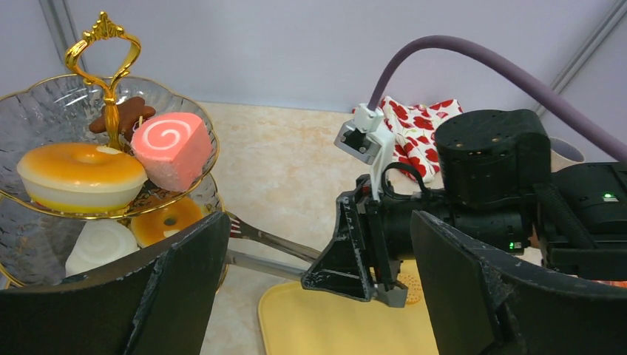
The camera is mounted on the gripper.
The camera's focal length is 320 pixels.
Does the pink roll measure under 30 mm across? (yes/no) No.
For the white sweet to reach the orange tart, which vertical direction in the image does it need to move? Up.
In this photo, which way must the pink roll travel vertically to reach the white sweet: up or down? Down.
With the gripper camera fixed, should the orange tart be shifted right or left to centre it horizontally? Right.
